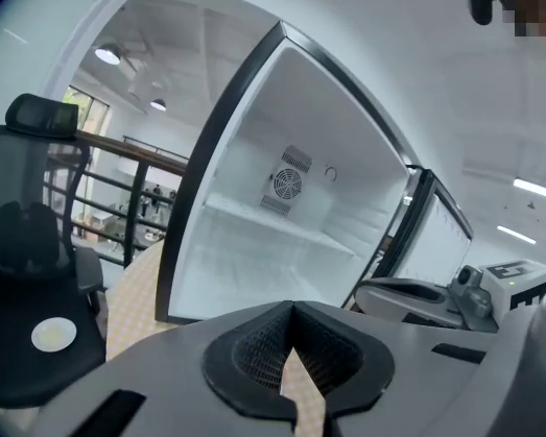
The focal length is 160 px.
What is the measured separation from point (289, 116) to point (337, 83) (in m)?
0.160

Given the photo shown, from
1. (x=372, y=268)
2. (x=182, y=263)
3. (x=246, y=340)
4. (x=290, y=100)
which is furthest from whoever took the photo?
(x=372, y=268)

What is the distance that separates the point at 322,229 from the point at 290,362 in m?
0.376

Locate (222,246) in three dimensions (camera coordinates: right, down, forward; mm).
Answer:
(-137, 76, 419)

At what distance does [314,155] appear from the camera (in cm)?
42.5

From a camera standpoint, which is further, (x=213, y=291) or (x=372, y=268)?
(x=372, y=268)

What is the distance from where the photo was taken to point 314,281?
450mm

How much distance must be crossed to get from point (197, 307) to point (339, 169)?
0.508 metres

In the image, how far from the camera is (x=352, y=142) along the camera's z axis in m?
0.307

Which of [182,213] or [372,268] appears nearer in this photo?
[182,213]

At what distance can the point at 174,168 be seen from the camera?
83.2cm

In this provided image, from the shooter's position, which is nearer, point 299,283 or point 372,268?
point 372,268

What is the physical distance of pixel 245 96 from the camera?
0.153 metres

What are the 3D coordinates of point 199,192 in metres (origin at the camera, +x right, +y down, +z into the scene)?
(-0.083, -0.030, 0.172)

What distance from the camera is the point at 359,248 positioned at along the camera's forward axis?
0.357m

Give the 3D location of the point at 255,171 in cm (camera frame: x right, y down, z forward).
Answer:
(-4.5, -11.7, 38.8)

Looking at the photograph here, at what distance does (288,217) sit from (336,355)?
0.404m

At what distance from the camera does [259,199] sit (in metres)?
0.414

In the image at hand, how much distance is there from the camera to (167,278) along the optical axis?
186mm

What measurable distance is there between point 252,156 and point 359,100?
0.854ft

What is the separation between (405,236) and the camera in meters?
0.279

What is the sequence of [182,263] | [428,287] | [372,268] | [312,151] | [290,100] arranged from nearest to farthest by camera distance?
1. [428,287]
2. [182,263]
3. [290,100]
4. [372,268]
5. [312,151]

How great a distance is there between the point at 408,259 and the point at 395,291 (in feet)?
0.846
